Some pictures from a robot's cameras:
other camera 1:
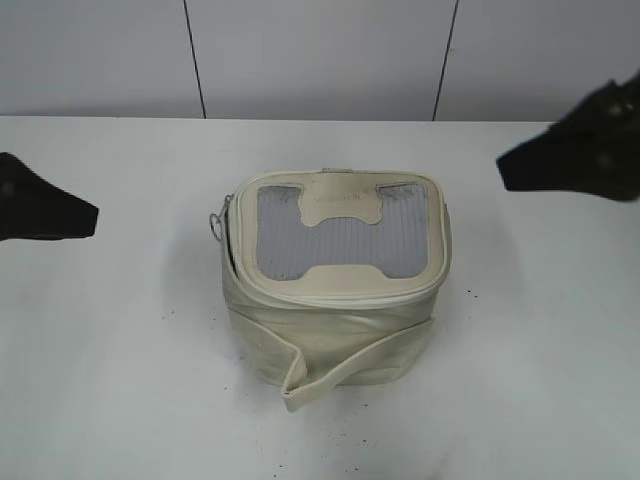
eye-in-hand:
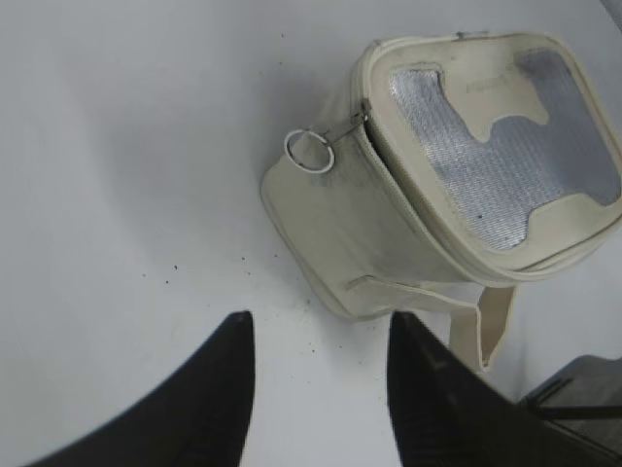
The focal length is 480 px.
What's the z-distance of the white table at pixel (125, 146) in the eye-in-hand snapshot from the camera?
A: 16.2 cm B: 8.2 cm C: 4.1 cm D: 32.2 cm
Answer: D
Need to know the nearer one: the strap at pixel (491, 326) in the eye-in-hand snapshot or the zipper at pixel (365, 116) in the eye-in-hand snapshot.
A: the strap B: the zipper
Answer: B
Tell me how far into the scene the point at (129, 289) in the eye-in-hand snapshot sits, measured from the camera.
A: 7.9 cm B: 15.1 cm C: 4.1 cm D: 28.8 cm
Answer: D
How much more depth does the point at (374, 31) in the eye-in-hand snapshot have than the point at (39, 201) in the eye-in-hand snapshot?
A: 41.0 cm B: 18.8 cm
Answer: B
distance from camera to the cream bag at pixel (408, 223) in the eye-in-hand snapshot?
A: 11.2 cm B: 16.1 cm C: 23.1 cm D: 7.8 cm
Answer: C
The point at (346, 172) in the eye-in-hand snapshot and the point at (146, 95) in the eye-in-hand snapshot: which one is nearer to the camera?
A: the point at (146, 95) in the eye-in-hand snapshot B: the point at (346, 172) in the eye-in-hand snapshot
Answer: B
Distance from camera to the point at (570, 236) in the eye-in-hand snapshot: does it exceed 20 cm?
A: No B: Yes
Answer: B
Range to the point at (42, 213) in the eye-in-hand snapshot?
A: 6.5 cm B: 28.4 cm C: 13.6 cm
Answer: B
